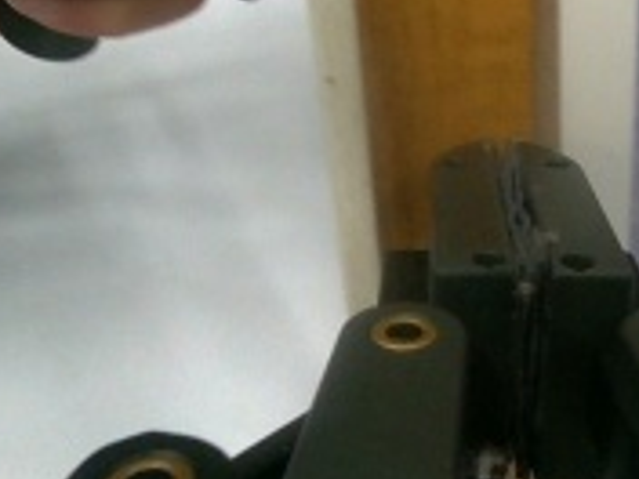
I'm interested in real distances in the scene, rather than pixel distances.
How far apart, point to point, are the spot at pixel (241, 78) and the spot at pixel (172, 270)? 8.6 centimetres.
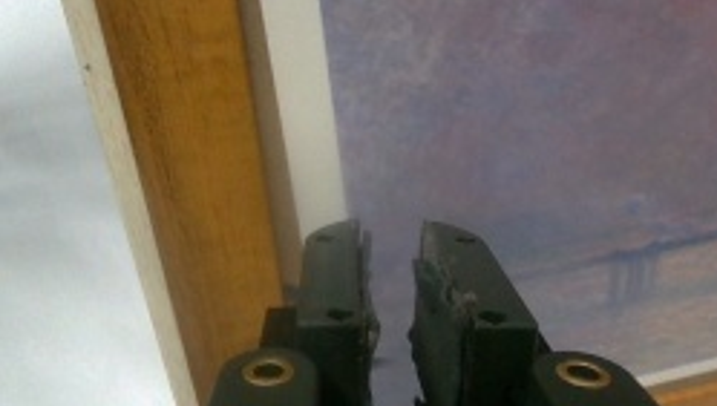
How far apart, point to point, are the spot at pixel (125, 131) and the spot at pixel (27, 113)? 26.7 centimetres.
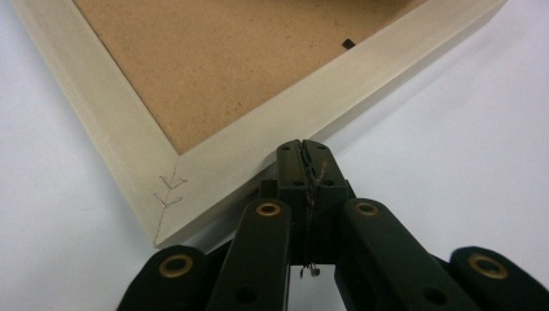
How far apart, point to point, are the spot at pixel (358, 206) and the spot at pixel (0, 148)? 15.6 centimetres.
